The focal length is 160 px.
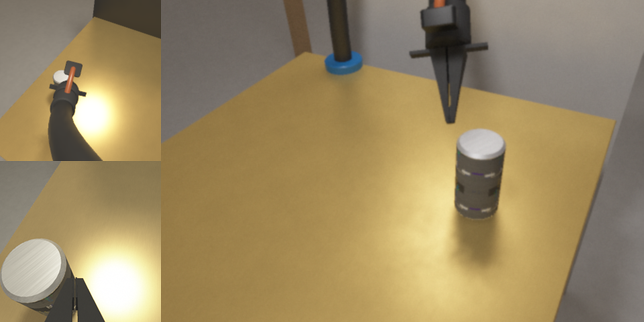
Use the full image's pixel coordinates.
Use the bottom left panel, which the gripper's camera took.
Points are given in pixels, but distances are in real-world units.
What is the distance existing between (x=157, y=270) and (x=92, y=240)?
12.0 cm

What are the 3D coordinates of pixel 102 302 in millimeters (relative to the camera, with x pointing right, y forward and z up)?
(33, 234, -92)

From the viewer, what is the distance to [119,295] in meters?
0.238

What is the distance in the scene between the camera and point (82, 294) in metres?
0.095

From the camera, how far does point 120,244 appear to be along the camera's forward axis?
0.933 feet

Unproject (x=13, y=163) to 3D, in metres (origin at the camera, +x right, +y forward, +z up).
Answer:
(-0.908, 2.088, 1.062)

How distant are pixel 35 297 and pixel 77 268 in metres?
0.144

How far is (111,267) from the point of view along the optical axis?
26.3 cm

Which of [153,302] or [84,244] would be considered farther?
[84,244]

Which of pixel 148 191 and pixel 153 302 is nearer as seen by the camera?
pixel 153 302

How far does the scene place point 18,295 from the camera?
13.0 centimetres

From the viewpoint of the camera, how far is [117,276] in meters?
0.253

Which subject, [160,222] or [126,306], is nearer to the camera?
[126,306]

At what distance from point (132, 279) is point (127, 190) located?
0.691 feet

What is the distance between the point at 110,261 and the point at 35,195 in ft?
5.188

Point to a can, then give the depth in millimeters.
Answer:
(35, 274), 139 millimeters

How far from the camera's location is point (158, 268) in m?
0.253

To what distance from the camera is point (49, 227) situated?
0.328m
